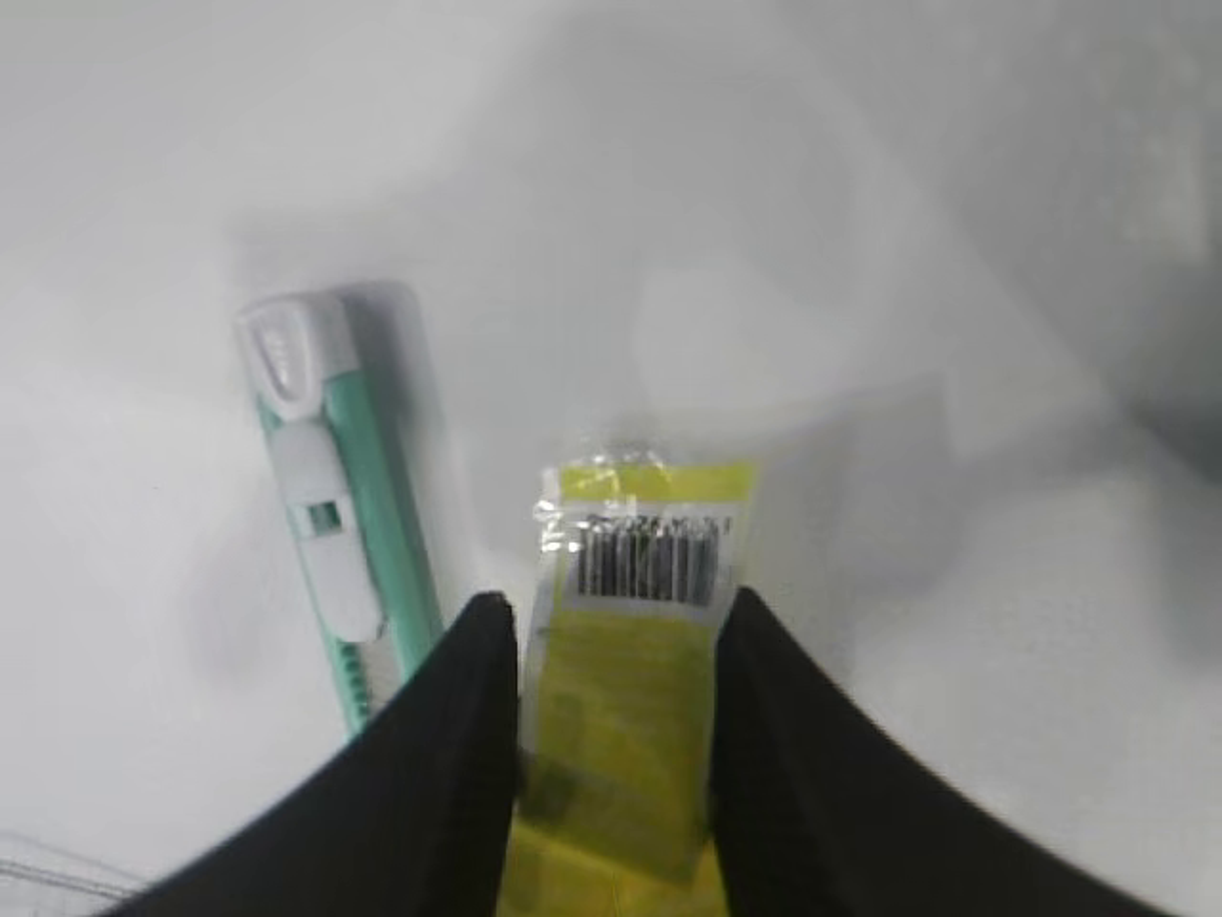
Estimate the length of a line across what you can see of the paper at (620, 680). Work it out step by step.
Real size ≈ 2.2 cm
Edges: (524, 674), (713, 686)
Apparent size = √((713 − 524)² + (686 − 674)²) = 189 px
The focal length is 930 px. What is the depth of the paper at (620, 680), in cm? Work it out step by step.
Distance = focal length × real size / apparent size = 930 × 2.2 / 189 = 10.8 cm
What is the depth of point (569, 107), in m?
0.134
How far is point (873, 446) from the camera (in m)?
0.136
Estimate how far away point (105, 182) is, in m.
0.145
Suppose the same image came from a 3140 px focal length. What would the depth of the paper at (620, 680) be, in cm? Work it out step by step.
Distance = focal length × real size / apparent size = 3140 × 2.2 / 189 = 36.6 cm
